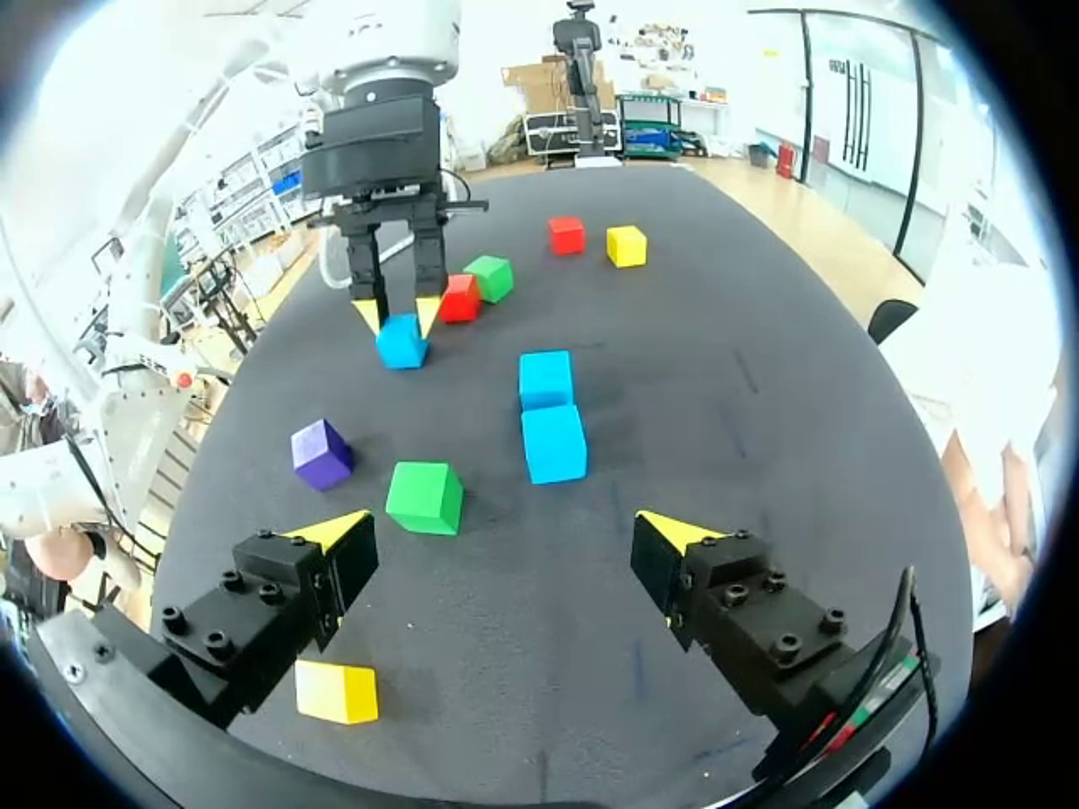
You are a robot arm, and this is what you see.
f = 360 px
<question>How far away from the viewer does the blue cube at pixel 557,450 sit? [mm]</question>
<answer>172 mm.</answer>
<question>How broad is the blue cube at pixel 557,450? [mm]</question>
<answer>31 mm.</answer>
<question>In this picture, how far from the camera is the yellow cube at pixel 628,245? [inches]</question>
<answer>11.9 in.</answer>
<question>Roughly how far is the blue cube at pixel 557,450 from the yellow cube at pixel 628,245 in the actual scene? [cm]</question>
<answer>22.7 cm.</answer>
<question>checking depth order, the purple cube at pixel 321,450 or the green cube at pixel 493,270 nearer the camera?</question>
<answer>The purple cube.</answer>
